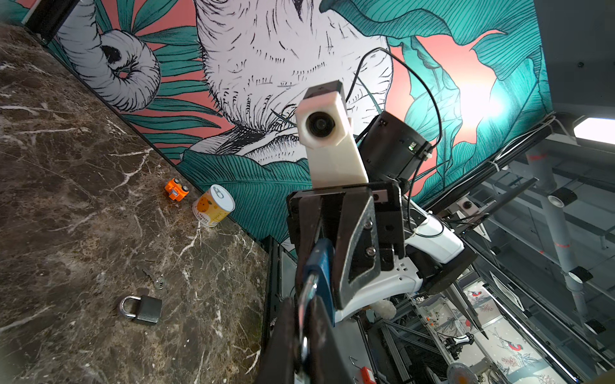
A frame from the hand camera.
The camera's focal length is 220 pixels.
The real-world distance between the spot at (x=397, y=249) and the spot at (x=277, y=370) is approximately 6 inches.
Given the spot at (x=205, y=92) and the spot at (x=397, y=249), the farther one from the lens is the spot at (x=205, y=92).
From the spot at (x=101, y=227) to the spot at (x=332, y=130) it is 15 inches.
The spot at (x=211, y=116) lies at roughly 23 inches from the camera.
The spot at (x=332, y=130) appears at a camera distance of 6 inches.
